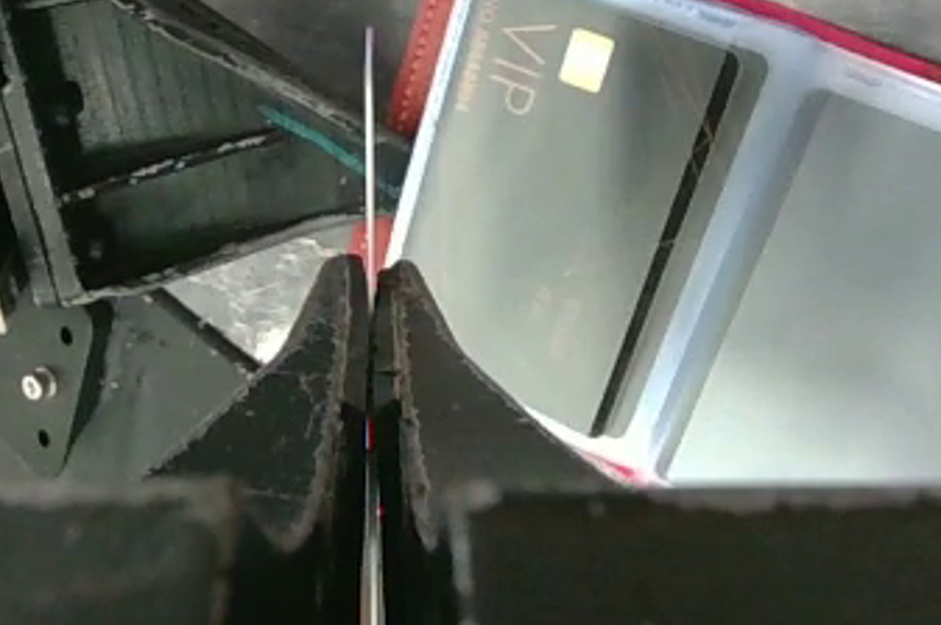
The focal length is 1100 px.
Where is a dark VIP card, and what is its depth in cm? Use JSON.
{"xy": [587, 113], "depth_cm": 21.6}
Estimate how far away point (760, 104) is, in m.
0.200
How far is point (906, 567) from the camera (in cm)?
3.3
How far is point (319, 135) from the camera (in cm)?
23.5
